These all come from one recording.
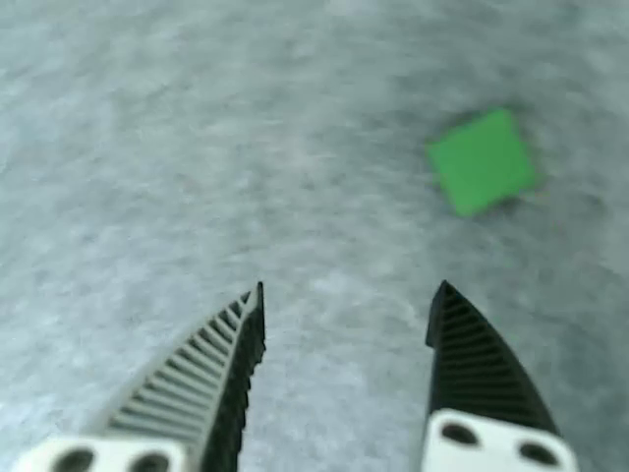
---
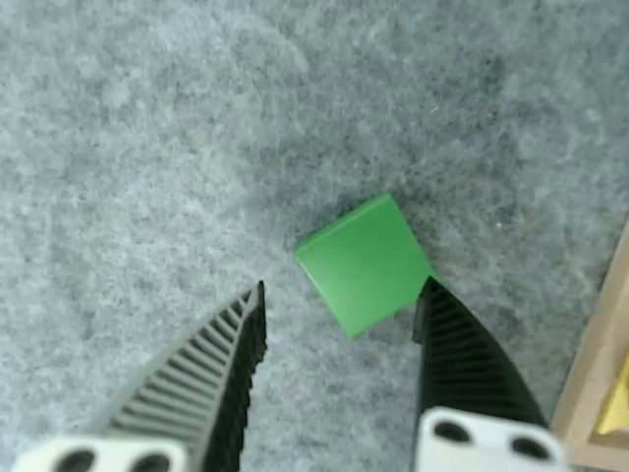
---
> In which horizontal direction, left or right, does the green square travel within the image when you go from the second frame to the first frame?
Right
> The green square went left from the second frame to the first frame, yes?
No
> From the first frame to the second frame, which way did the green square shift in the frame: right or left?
Left
